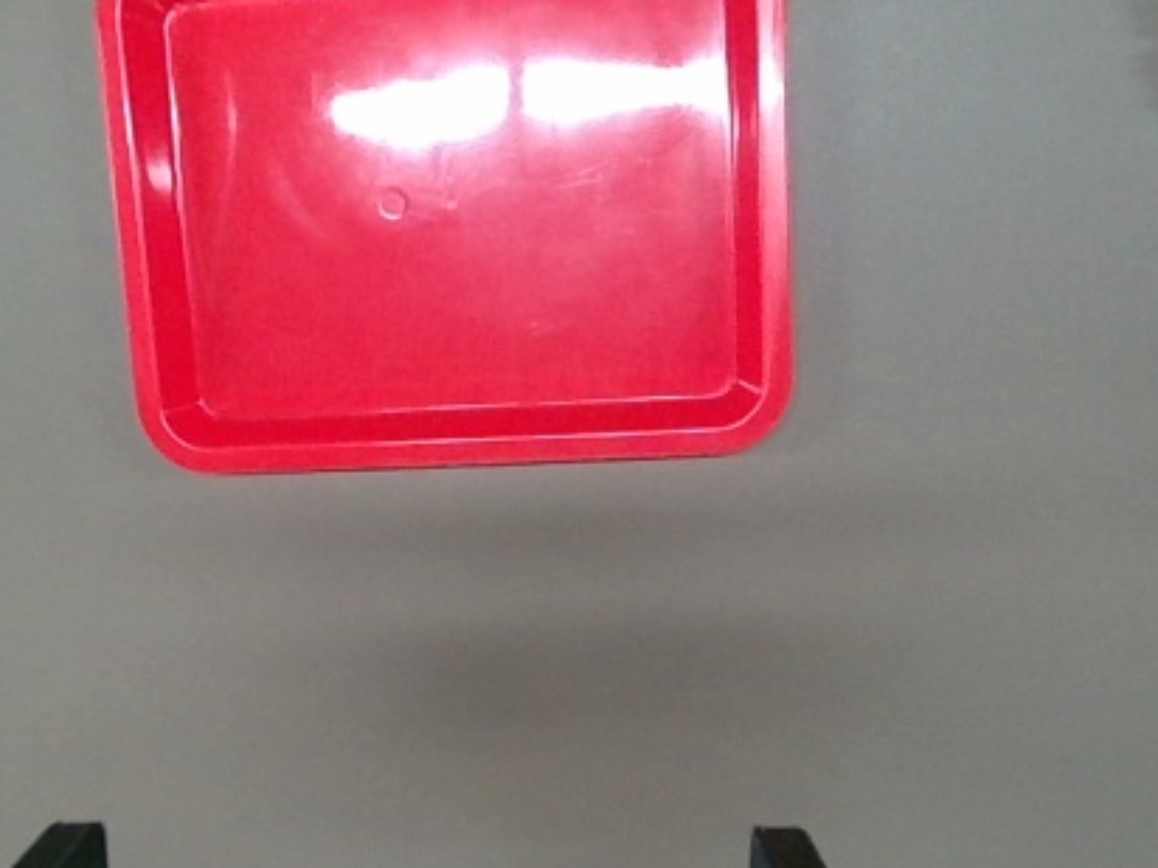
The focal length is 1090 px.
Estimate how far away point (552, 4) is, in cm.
53.6
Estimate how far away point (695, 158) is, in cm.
54.2
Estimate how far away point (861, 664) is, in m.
0.57
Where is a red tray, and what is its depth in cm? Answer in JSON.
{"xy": [451, 161], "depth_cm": 55.3}
